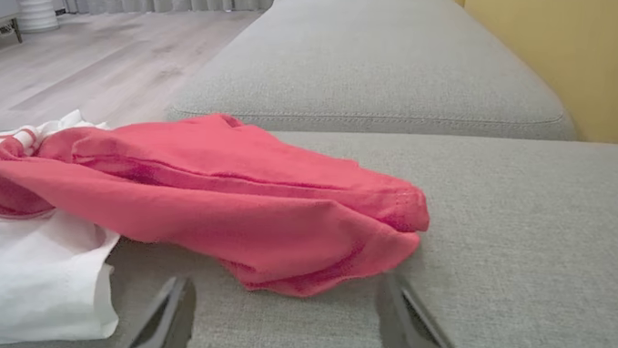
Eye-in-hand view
**camera to pixel (261, 317) distance pls
(in cm)**
19.4

**Along the viewing direction, how far away is pixel (494, 15) (cm)?**
111.8

**Quick one: depth of pixel (229, 66) (cm)?**
70.6

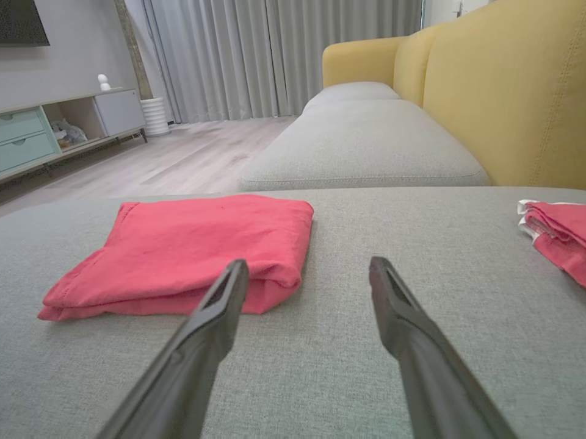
**camera to pixel (180, 208) distance pls
(in cm)**
32.8

**Along the viewing direction, how far away is pixel (74, 145) (cm)?**
235.7

**Quick one: depth of pixel (338, 61) (cm)?**
260.9

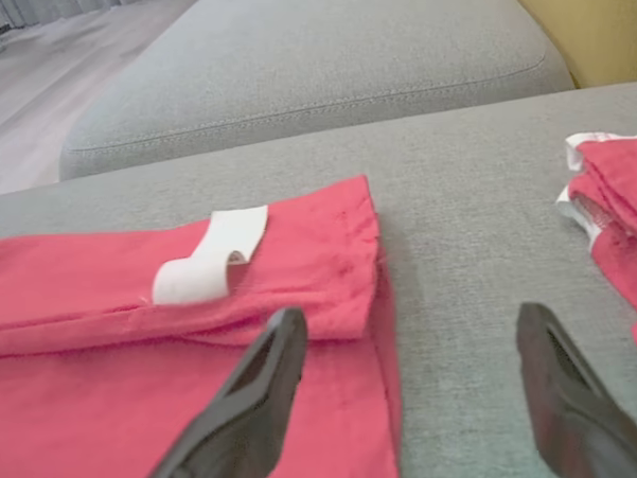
**camera to pixel (68, 63) distance pls
(in cm)**
253.3

**Along the viewing direction, how far away is pixel (404, 176) (cm)?**
27.3

**Quick one: depth of pixel (568, 376) (cm)?**
7.9

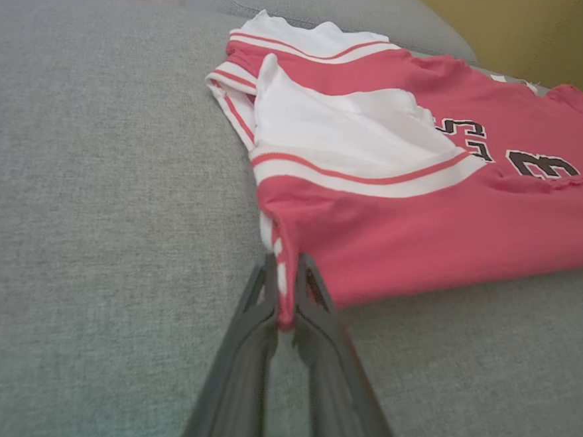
**camera to pixel (353, 46) distance pls
(in cm)**
28.1

**Along the viewing direction, how far away is pixel (24, 386) (cm)?**
9.0

**Quick one: depth of pixel (138, 200) (cm)?**
13.8

